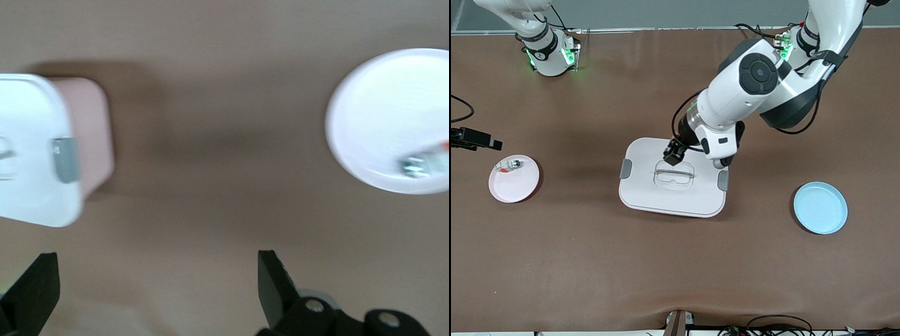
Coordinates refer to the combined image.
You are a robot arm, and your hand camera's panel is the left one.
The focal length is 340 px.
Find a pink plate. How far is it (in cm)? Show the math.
Location: (385, 120)
Edge pixels: (392, 51), (392, 191)
Span in pixels = 191 - 51 = 140 px
Physical span ≈ 18.1 cm
Depth = focal length × physical span / span in pixels = 340 × 18.1 / 140 = 44.0 cm
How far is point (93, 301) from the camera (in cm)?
77.5
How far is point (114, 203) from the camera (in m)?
0.663
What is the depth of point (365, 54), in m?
0.426
